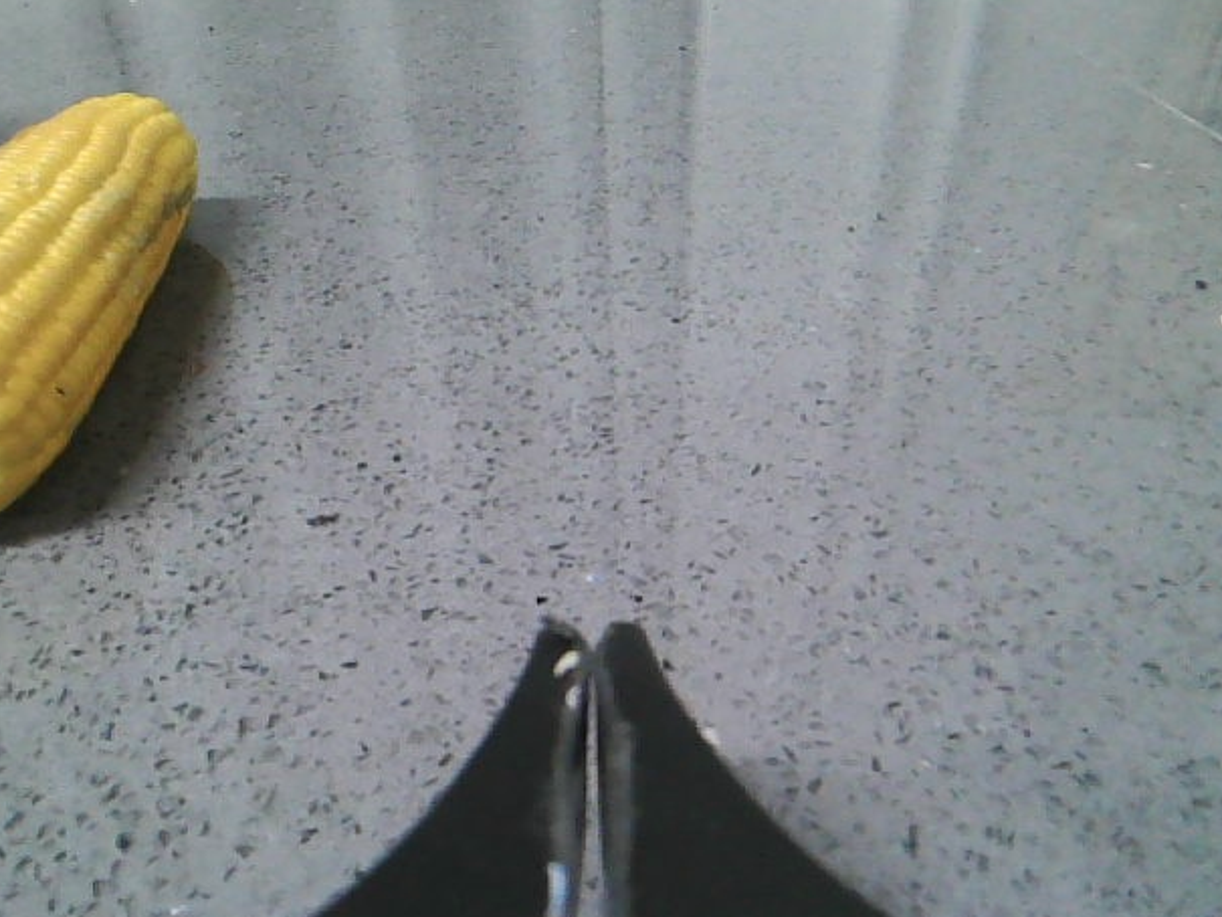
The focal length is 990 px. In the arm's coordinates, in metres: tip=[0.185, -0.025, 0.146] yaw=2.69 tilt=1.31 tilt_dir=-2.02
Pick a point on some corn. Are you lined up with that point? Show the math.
Corn: at (59, 229)
Spot straight below the gripper: (608, 874)
Gap right in the picture ≈ -0.113 m
Gap up in the picture ≈ 0.127 m
Picture right, in the arm's axes = (cos(yaw), sin(yaw)) = (cos(2.69), sin(2.69)) = (-0.900, 0.436)
Picture up, in the arm's axes = (-sin(yaw), cos(yaw)) = (-0.436, -0.900)
Move = gap right × picture right + gap up × picture up = -0.113 × (-0.900, 0.436) + 0.127 × (-0.436, -0.900) = (0.046, -0.164) m
Goal = tip + move = (0.185, -0.025) + (0.046, -0.164) = (0.231, -0.189) m
Distance to move = √(0.046² + (-0.164)²) = 0.170 m
Lined up (within 0.02 m)? 0.170 ≥ 0.02, so no
